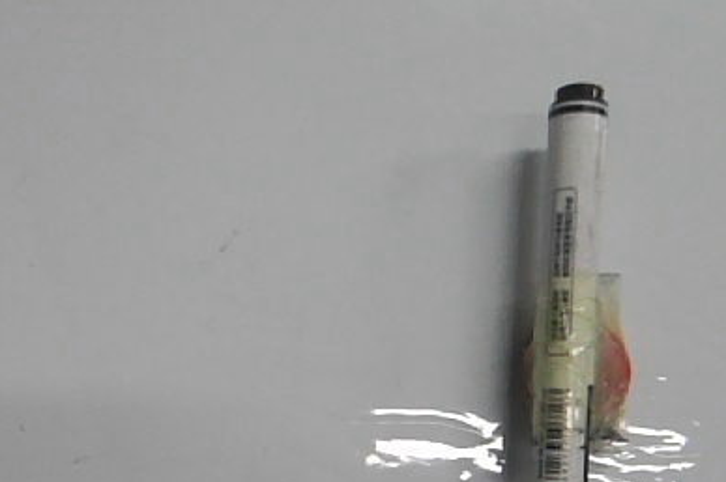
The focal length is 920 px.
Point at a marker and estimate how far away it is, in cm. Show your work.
Location: (564, 331)
Endpoints: (533, 344), (595, 348)
Size in the image = sqrt((595 - 533)**2 + (348 - 344)**2) = 62 px
Actual size ~ 1.6 cm
Distance = focal length * actual size / size in the image = 920 * 1.6 / 62 = 23.7 cm
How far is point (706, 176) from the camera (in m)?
0.27
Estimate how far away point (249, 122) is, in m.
0.27
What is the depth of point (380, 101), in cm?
26.6
